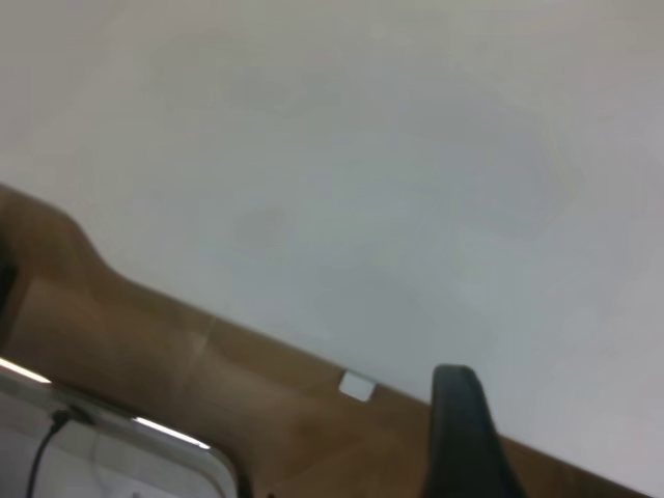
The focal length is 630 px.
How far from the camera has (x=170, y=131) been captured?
0.426m

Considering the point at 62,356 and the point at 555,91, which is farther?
the point at 555,91

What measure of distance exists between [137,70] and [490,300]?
0.934 ft

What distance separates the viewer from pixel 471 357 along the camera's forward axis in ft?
1.355

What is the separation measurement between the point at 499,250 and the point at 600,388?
0.110 metres

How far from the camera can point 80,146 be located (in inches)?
16.49

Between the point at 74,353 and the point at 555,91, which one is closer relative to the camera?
the point at 74,353

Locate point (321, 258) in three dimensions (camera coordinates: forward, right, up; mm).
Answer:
(417, -3, -3)

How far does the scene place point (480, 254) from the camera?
0.427 m

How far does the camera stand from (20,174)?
41.2 centimetres

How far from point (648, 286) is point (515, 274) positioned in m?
0.092

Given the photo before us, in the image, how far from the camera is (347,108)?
0.441m

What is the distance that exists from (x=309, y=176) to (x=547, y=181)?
0.544 ft

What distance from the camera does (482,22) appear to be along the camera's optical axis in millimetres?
463

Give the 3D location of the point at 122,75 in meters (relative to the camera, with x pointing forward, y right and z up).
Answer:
(0.431, -0.138, 0.122)

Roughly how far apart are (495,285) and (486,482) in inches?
13.80

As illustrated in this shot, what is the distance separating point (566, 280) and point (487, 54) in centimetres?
17.1

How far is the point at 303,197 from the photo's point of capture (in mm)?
425

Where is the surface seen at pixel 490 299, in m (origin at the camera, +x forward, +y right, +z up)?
(0.422, 0.109, -0.030)

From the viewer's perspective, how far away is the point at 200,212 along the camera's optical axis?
417 millimetres
